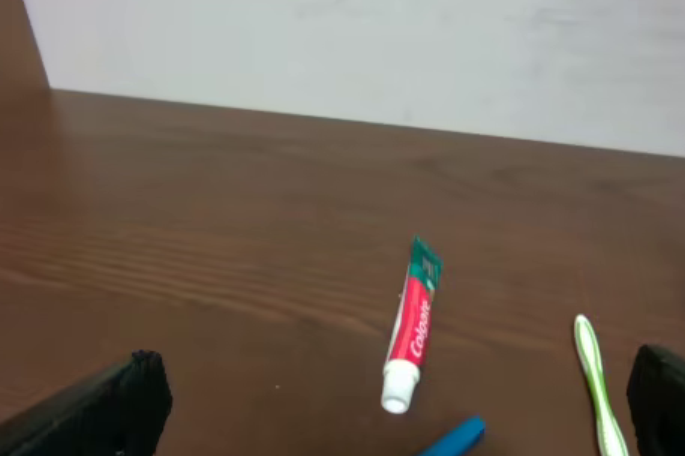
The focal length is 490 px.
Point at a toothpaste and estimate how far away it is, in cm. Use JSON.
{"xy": [411, 327], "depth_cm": 30.5}
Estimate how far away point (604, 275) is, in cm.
39.3
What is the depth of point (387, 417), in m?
0.273
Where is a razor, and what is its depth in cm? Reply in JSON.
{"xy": [447, 444], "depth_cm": 24.7}
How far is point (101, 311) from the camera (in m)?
0.330
